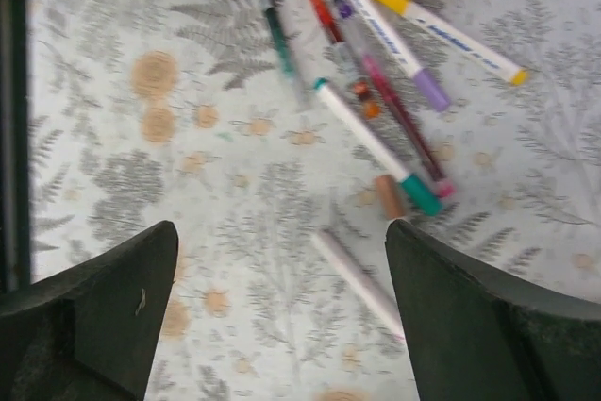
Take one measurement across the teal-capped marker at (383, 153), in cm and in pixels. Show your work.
True span ≈ 12.1 cm
Edge pixels: (318, 80), (436, 212)
Span in pixels = sqrt((436 - 318)^2 + (212 - 80)^2) = 177 px
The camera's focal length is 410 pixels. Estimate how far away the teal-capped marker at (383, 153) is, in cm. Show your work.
Depth = focal length * true span / span in pixels = 410 * 12.1 / 177 = 28.0 cm
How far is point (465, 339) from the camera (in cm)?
8.4
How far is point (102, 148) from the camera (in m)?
0.327
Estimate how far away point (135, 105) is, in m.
0.326
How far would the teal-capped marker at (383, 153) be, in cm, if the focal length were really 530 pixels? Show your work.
Depth = focal length * true span / span in pixels = 530 * 12.1 / 177 = 36.2 cm
